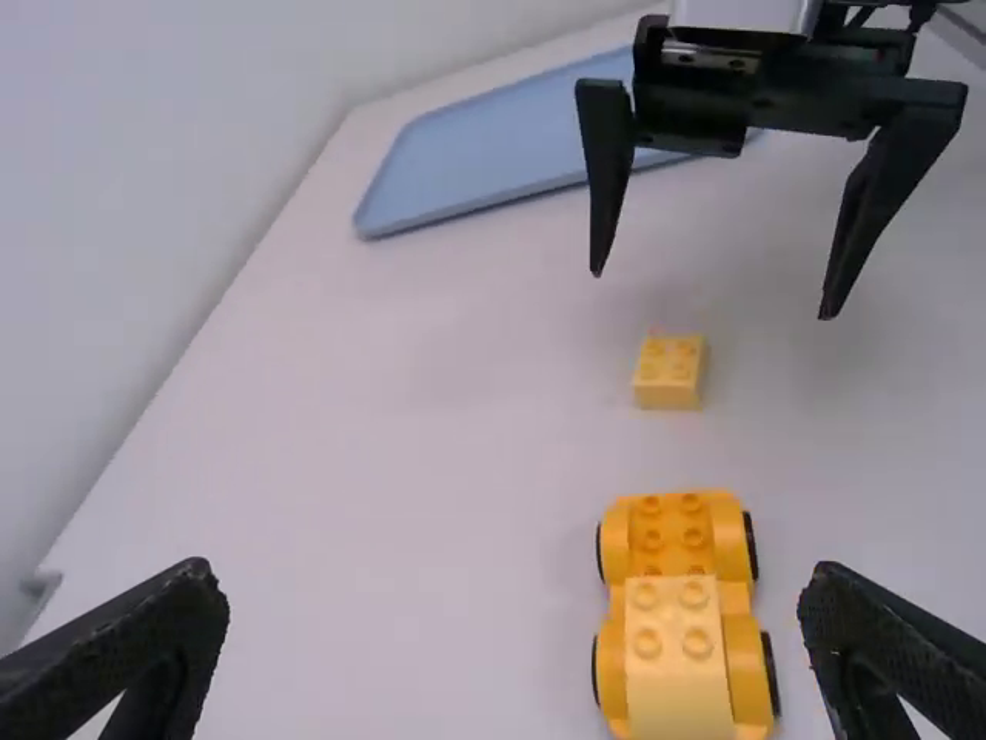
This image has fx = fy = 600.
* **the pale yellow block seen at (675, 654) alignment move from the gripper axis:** Right by 5 cm, down by 9 cm.
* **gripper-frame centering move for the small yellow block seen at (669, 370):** Right by 8 cm, down by 6 cm.
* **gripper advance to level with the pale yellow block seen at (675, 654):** 6 cm.
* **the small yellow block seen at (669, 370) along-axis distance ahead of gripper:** 21 cm.
